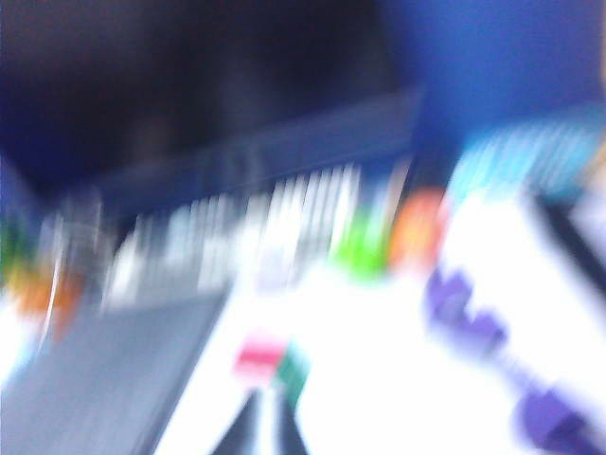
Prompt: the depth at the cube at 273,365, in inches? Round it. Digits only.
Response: 16

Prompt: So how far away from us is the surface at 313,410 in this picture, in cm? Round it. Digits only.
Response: 42

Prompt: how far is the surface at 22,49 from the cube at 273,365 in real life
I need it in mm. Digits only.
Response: 533

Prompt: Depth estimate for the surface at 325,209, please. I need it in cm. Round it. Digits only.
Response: 67

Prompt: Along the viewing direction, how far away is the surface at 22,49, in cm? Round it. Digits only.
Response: 57

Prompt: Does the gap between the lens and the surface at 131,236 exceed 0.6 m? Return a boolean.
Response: True

